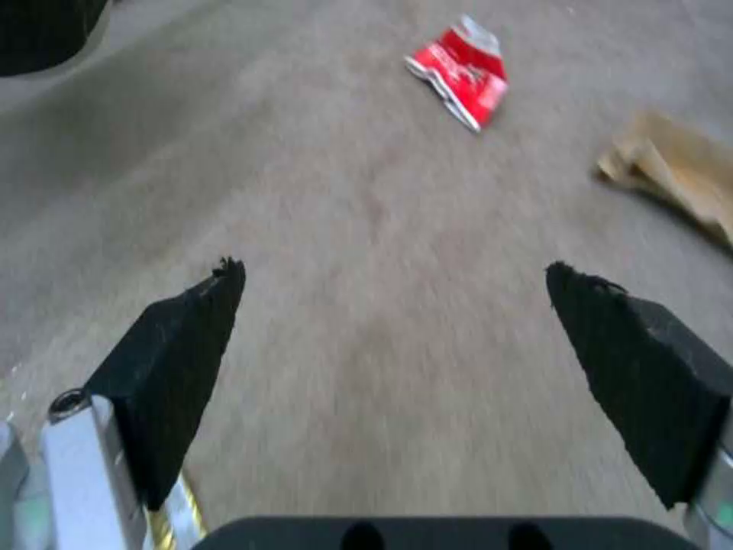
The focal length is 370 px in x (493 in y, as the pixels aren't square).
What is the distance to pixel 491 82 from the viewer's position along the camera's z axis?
0.523m

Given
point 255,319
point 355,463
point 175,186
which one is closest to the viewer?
point 355,463

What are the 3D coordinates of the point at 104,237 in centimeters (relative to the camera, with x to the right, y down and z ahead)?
(-29.6, -3.3, 41.5)

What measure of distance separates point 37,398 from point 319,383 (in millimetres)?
248

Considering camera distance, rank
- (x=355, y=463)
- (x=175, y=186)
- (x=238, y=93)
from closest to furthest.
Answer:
(x=355, y=463) → (x=175, y=186) → (x=238, y=93)

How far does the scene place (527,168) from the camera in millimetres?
478

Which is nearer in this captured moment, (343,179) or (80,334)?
(80,334)

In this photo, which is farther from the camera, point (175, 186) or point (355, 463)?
point (175, 186)

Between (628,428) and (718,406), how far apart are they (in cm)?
2.4

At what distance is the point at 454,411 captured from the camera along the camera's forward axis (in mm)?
321

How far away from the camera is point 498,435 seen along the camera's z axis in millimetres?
311

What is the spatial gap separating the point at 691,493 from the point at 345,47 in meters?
0.645

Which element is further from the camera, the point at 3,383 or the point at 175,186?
the point at 175,186

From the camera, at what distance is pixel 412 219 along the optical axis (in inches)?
17.01

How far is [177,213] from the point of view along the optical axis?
1.424 ft

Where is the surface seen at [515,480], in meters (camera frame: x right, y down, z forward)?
(0.118, 0.122, 0.294)

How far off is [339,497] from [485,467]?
0.118 m

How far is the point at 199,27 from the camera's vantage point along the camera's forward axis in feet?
2.141

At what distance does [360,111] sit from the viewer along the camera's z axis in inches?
21.08

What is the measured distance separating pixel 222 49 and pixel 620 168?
1.990 ft

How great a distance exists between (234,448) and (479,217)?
0.317 m

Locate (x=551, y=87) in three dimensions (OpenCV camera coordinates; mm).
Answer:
(287, -220, 572)

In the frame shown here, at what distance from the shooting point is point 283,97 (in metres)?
0.553
